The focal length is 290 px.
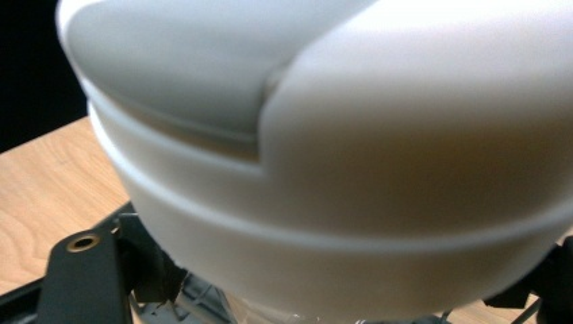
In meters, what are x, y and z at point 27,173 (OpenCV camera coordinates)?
(-0.304, 0.014, 0.343)

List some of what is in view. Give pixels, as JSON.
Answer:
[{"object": "rack", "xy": [19, 301]}, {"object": "bowl", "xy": [325, 150]}]

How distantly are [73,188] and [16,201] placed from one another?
0.052 metres

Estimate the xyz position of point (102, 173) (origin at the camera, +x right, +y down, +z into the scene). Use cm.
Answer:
(-21.7, 1.4, 34.5)

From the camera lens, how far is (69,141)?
1.302 ft

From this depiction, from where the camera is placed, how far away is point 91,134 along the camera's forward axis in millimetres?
410

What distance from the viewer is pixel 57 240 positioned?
10.63 inches

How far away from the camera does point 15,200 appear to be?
0.309 meters

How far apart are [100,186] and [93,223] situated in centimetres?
5.5

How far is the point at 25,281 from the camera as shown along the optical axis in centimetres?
23.9

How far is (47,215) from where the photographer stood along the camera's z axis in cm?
29.4

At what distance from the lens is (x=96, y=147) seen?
0.385m

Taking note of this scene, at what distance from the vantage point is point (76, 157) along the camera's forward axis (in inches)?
14.52

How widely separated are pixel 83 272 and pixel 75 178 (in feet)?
1.143

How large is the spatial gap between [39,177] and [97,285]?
38.0 centimetres
